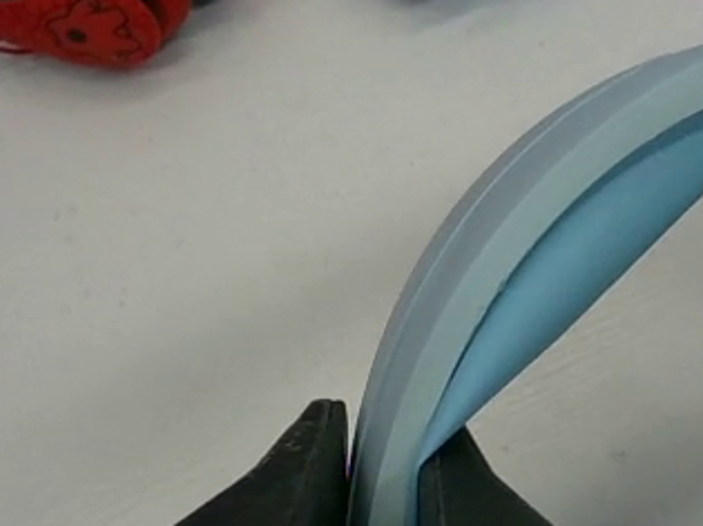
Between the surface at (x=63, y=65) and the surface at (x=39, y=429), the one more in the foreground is the surface at (x=39, y=429).
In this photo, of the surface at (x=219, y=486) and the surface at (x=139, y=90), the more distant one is the surface at (x=139, y=90).
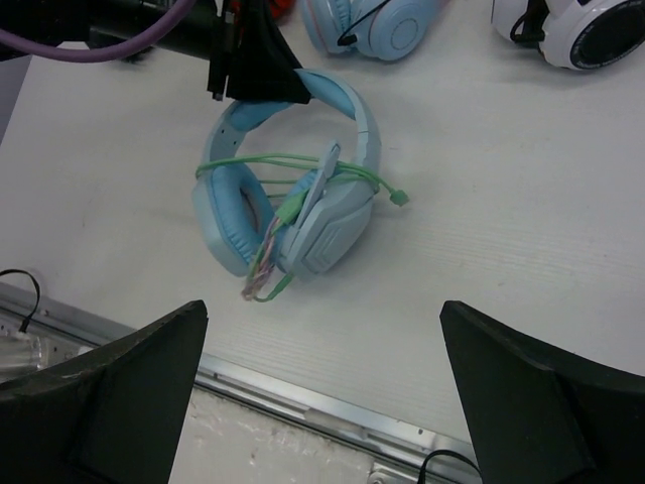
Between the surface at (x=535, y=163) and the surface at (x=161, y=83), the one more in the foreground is the surface at (x=535, y=163).
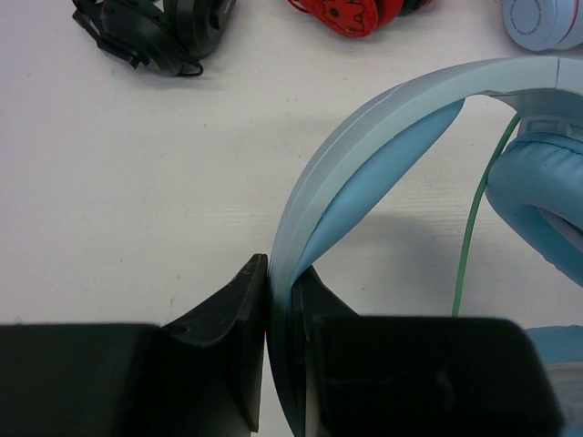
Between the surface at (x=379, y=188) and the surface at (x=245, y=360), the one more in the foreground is the surface at (x=245, y=360).
